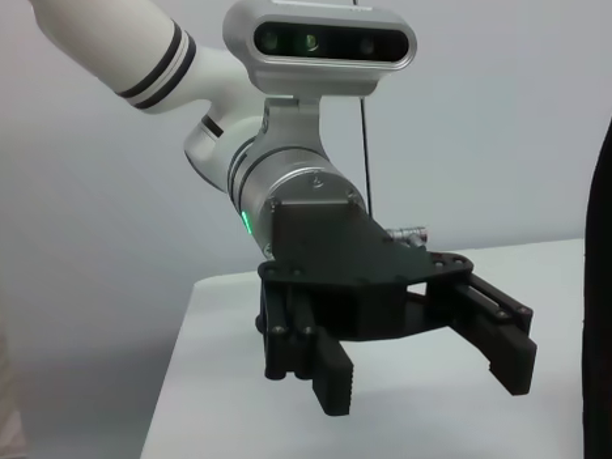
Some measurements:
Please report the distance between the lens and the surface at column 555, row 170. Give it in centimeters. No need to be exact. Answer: 84 centimeters
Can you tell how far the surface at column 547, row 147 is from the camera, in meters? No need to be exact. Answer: 0.83 meters
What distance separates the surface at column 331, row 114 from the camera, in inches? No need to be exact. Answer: 32 inches
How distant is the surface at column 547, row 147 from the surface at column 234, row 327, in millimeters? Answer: 388 millimeters
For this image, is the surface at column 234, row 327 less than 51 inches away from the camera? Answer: Yes
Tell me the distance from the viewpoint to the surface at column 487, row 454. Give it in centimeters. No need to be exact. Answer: 45 centimeters
